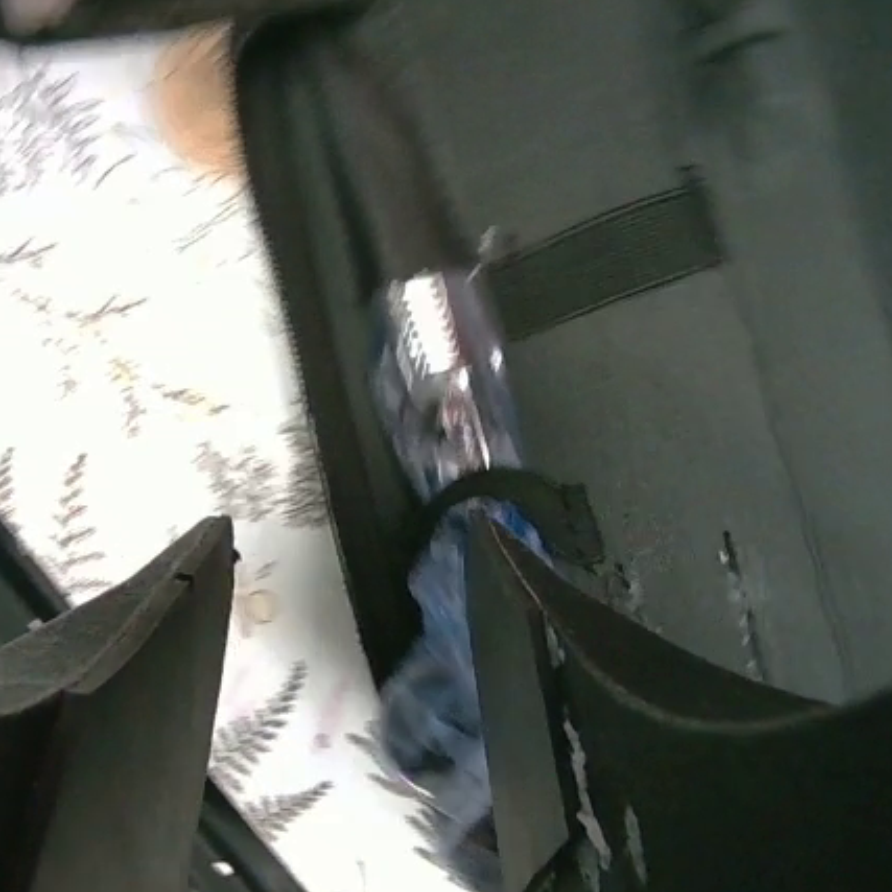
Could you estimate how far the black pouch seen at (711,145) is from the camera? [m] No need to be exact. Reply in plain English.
It's about 0.15 meters away.

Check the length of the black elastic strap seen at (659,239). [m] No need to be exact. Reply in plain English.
around 0.04 meters

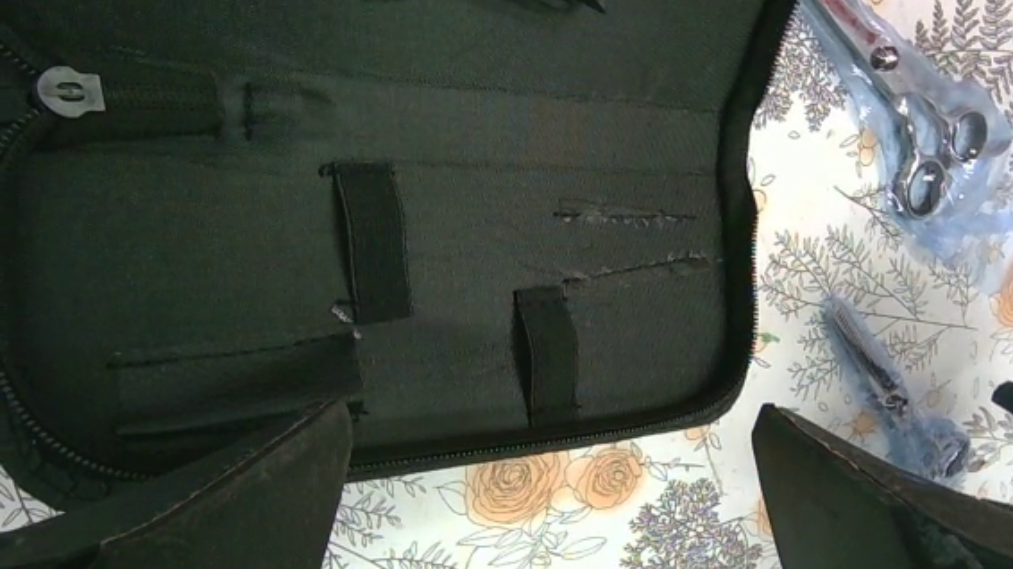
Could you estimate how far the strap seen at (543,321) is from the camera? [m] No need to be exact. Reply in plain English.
It's about 0.21 meters away.

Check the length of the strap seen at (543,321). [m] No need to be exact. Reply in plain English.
around 0.04 meters

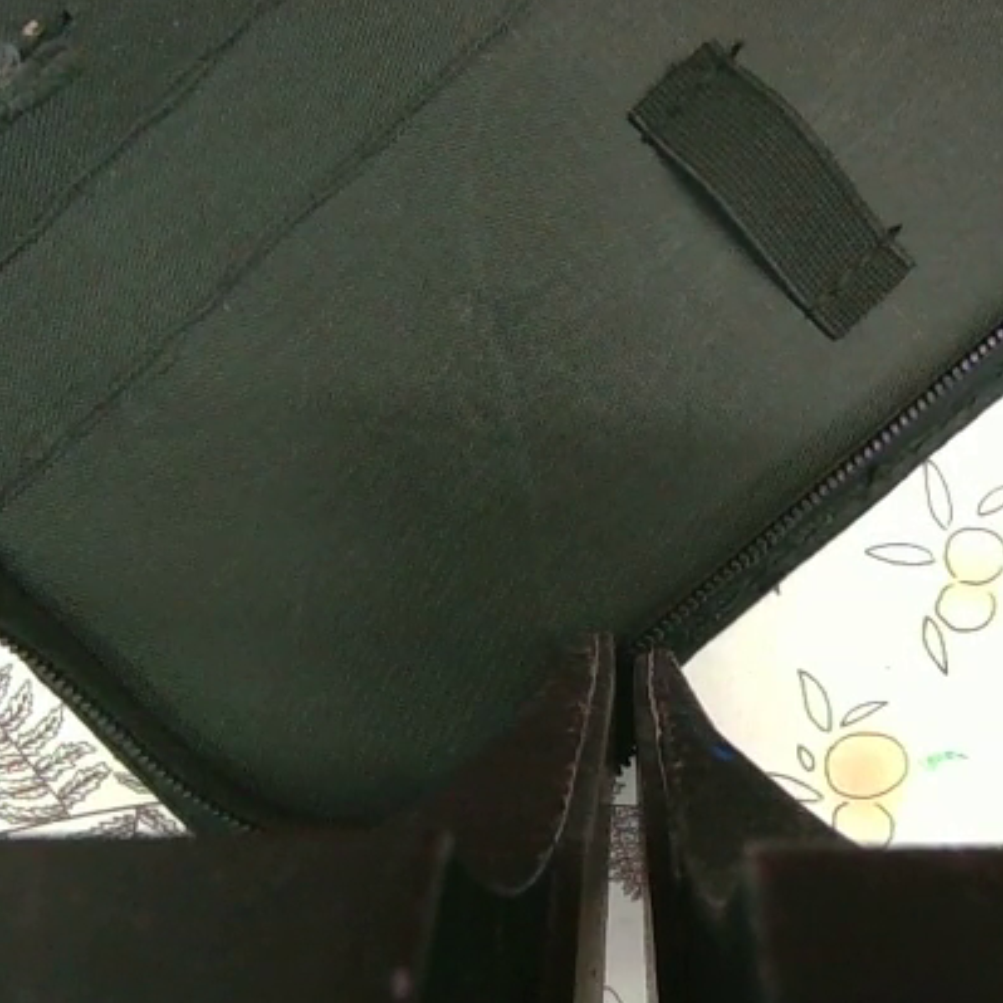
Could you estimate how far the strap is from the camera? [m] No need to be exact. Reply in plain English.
It's about 0.14 meters away.

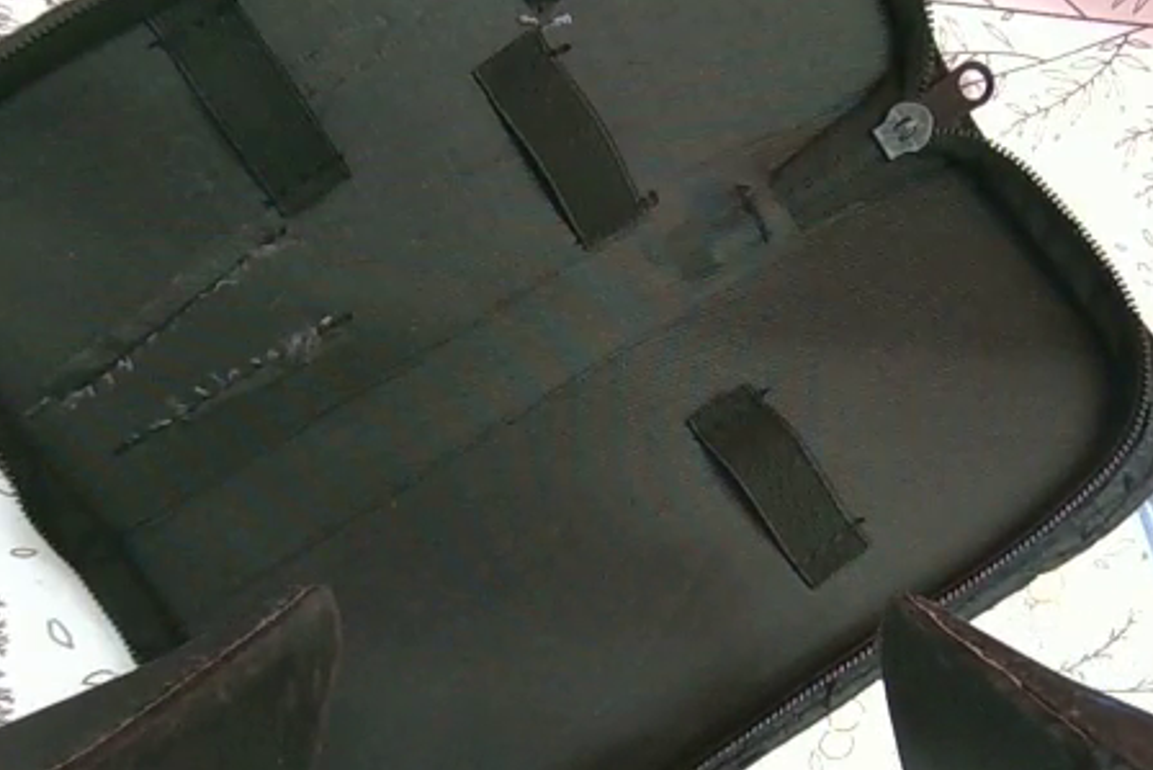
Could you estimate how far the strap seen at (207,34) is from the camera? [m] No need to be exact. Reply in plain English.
It's about 0.18 meters away.

